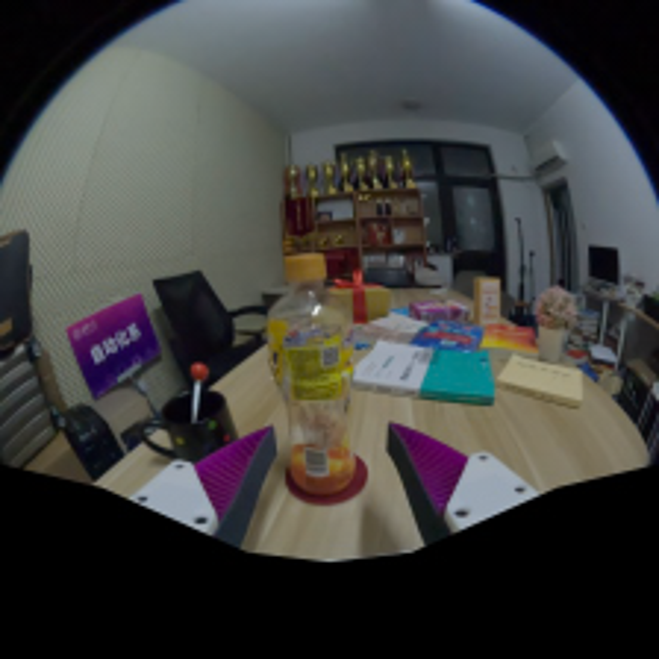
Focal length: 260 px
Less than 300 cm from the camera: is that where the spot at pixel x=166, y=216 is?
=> Yes
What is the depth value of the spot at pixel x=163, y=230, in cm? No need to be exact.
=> About 140 cm
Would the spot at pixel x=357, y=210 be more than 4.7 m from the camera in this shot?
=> No
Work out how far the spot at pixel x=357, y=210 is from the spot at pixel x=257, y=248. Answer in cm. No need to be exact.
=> About 134 cm
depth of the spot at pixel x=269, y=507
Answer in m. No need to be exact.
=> About 0.20 m
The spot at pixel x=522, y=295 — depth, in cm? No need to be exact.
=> About 297 cm
